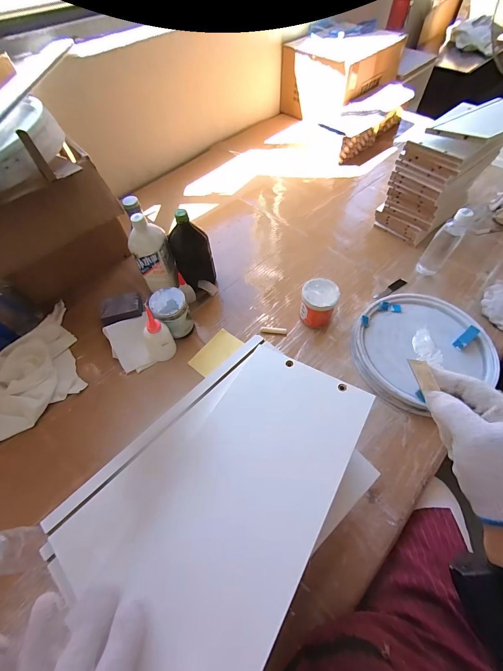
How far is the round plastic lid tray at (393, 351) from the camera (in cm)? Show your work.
Opposite edges: (351, 353), (498, 353)
Physical size across the view ≈ 33.6 cm
Size in the image = 498 − 351 = 147 px
Focal length ≈ 290 px
Distance = focal length × physical size ÷ size in the image = 290 × 33.6 ÷ 147 = 66.3 cm
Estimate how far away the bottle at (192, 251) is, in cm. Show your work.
Opposite edges: (182, 209), (210, 294)
Physical size across the view ≈ 22.5 cm
Size in the image = √((210 − 182)² + (294 − 209)²) = 89 px
Distance = focal length × physical size ÷ size in the image = 290 × 22.5 ÷ 89 = 73.3 cm
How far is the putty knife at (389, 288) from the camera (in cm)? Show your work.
Opposite edges: (375, 299), (404, 280)
Physical size across the view ≈ 9.3 cm
Size in the image = √((404 − 375)² + (299 − 280)²) = 35 px
Distance = focal length × physical size ÷ size in the image = 290 × 9.3 ÷ 35 = 77.1 cm
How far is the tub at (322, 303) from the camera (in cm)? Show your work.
Opposite edges: (319, 277), (319, 329)
Physical size across the view ≈ 12.3 cm
Size in the image = 329 − 277 = 52 px
Distance = focal length × physical size ÷ size in the image = 290 × 12.3 ÷ 52 = 68.6 cm
